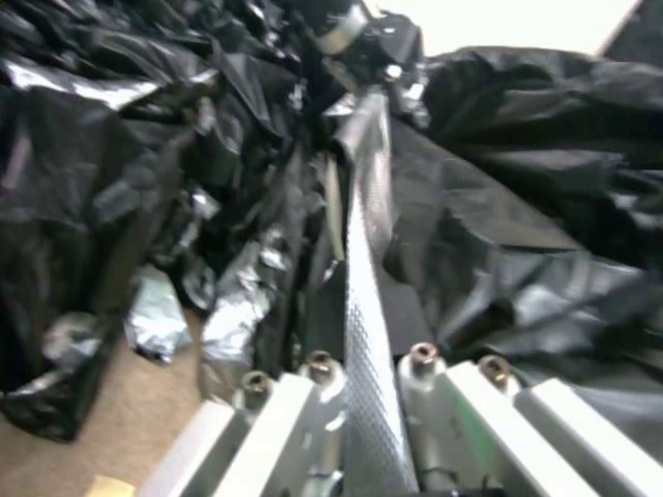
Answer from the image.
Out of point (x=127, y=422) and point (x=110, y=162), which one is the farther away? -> Point (x=127, y=422)
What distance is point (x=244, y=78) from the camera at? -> 25 in
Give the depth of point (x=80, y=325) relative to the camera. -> 14 in
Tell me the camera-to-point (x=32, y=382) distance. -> 13 in
